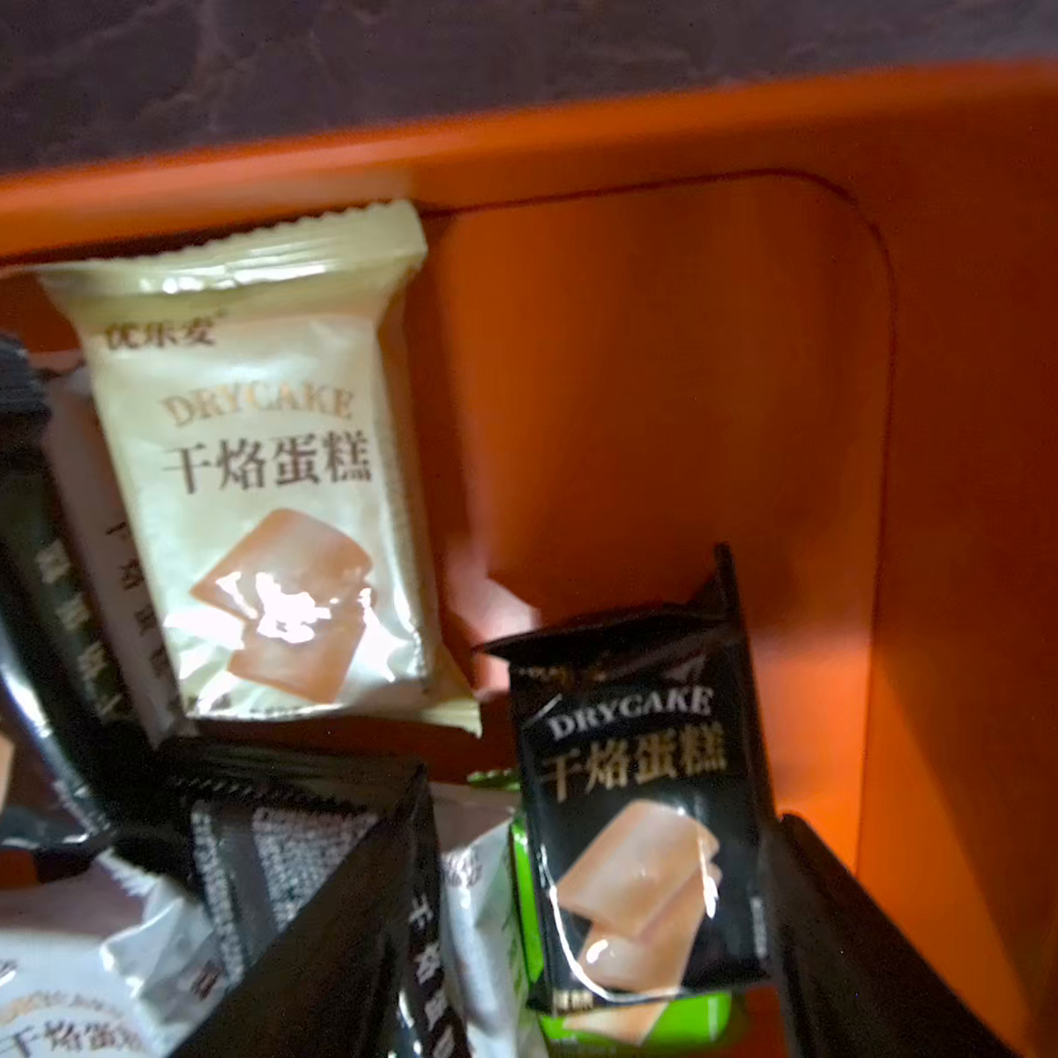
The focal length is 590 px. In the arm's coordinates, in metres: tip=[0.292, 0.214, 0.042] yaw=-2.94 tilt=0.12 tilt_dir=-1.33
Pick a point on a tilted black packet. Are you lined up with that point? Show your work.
Tilted black packet: pixel (642, 796)
Spot straight below the gripper: (582, 843)
Offset right in the picture: about 0.009 m
Offset up in the picture: about 0.006 m
Picture right, in the arm's axes = (cos(yaw), sin(yaw)) = (cos(-2.94), sin(-2.94)) = (-0.980, -0.200)
Picture up, in the arm's axes = (-sin(yaw), cos(yaw)) = (0.200, -0.980)
Move = offset right * picture right + offset up * picture up = 0.009 * (-0.980, -0.200) + 0.006 * (0.200, -0.980) = (-0.008, -0.008) m
Goal = tip + move = (0.292, 0.214) + (-0.008, -0.008) = (0.284, 0.206) m
Distance to move = sqrt((-0.008)^2 + (-0.008)^2) = 0.011 m
Lined up (within 0.02 m)? 0.011 < 0.02, so yes
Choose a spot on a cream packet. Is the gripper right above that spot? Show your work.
Cream packet: pixel (274, 458)
Spot straight below the gripper: (582, 843)
Offset right in the picture: about -0.046 m
Offset up in the picture: about 0.057 m
Picture right, in the arm's axes = (cos(yaw), sin(yaw)) = (cos(-2.94), sin(-2.94)) = (-0.980, -0.200)
Picture up, in the arm's axes = (-sin(yaw), cos(yaw)) = (0.200, -0.980)
Move = offset right * picture right + offset up * picture up = -0.046 * (-0.980, -0.200) + 0.057 * (0.200, -0.980) = (0.056, -0.047) m
Goal = tip + move = (0.292, 0.214) + (0.056, -0.047) = (0.348, 0.167) m
Distance to move = sqrt(0.056^2 + (-0.047)^2) = 0.073 m
Lined up (within 0.02 m)? 0.073 >= 0.02, so no
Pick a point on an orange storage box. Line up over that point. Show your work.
Orange storage box: pixel (1024, 458)
Spot straight below the gripper: (582, 843)
Offset right in the picture: about 0.050 m
Offset up in the picture: about 0.062 m
Picture right, in the arm's axes = (cos(yaw), sin(yaw)) = (cos(-2.94), sin(-2.94)) = (-0.980, -0.200)
Picture up, in the arm's axes = (-sin(yaw), cos(yaw)) = (0.200, -0.980)
Move = offset right * picture right + offset up * picture up = 0.050 * (-0.980, -0.200) + 0.062 * (0.200, -0.980) = (-0.037, -0.071) m
Goal = tip + move = (0.292, 0.214) + (-0.037, -0.071) = (0.255, 0.143) m
Distance to move = sqrt((-0.037)^2 + (-0.071)^2) = 0.080 m
Lined up before the move (within 0.02 m)? 0.080 >= 0.02, so no
